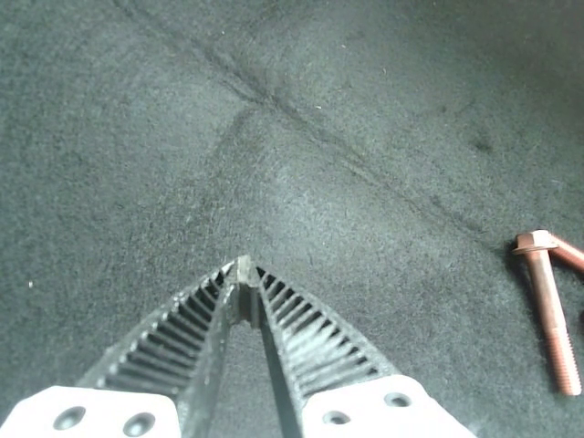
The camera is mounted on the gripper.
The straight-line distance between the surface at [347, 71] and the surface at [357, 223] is 3 inches.
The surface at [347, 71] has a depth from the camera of 8 inches.
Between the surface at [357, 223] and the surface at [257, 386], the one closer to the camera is the surface at [257, 386].
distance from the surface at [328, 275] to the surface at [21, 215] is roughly 5 inches
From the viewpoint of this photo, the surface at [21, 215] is 6 inches away.
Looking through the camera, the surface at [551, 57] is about 10 inches away.
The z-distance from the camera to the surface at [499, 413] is 7 inches.
